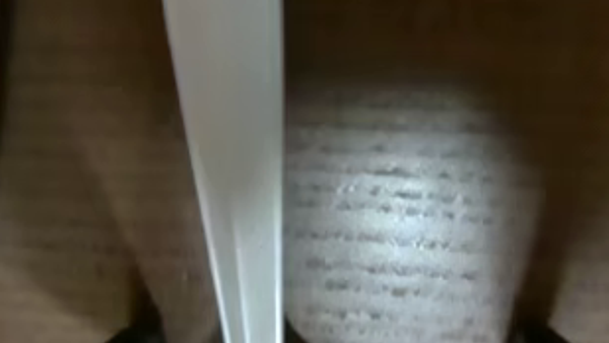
Using depth, how far is pixel (207,318) from pixel (544,137), in m? Just the number.
0.053
Checking: how far is pixel (517,186) from my camera right now, in m? Just the number.
0.079
Find the depth of pixel (544,137). In m, please. Just the number.
0.074
Does pixel (209,137) lie beyond 0.1 meters of the camera?
no
Pixel (525,38) or pixel (207,318), farther from camera?
pixel (207,318)
